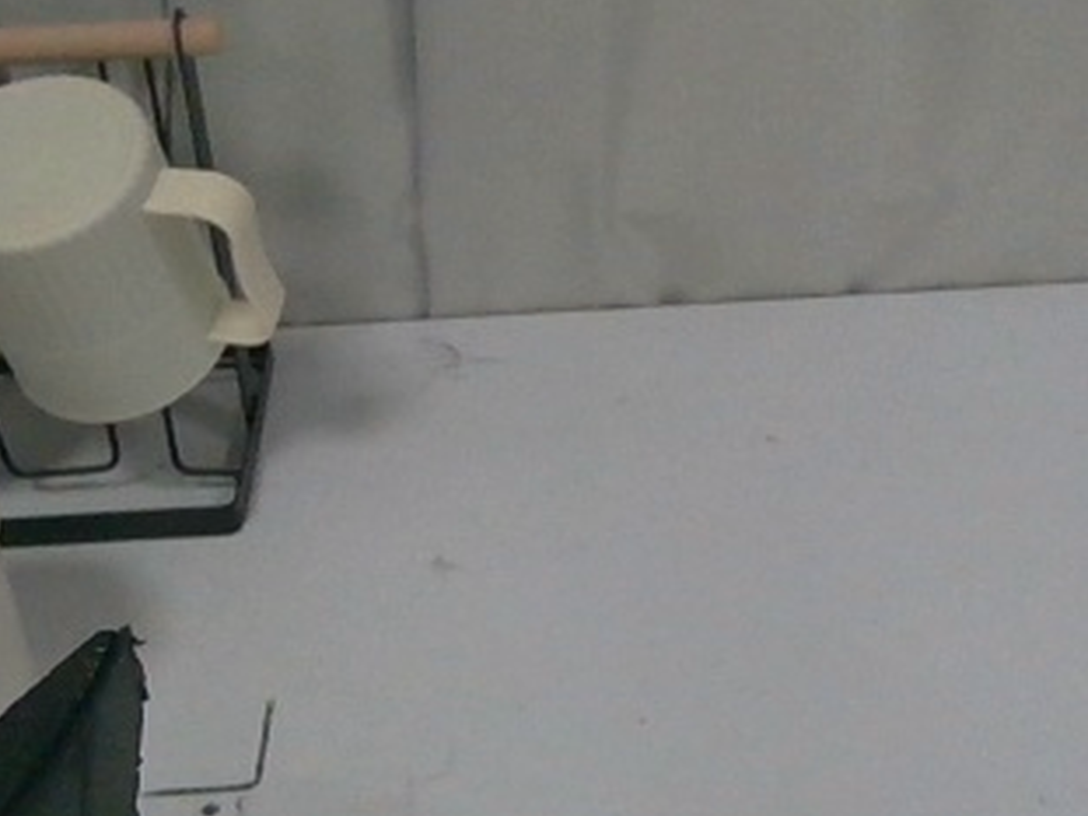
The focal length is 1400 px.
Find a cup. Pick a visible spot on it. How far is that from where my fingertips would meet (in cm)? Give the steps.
Where the fingertips would meet: pixel (654, 638), depth: about 10.0 cm
Cup: pixel (78, 253), depth: about 42.1 cm
Ahead = object depth - fingertip depth = 42.1 - 10.0 = 32.1 cm
Right of the fingertips: about -14.9 cm
Down from the fingertips: about -4.4 cm
Straight-line distance = sqrt(ahead^2 + right^2 + down^2) = sqrt(32.1^2 + (-14.9)^2 + (-4.4)^2) = 35.7 cm
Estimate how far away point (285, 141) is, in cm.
57.9
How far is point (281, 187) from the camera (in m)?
0.59
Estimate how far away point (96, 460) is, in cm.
54.3
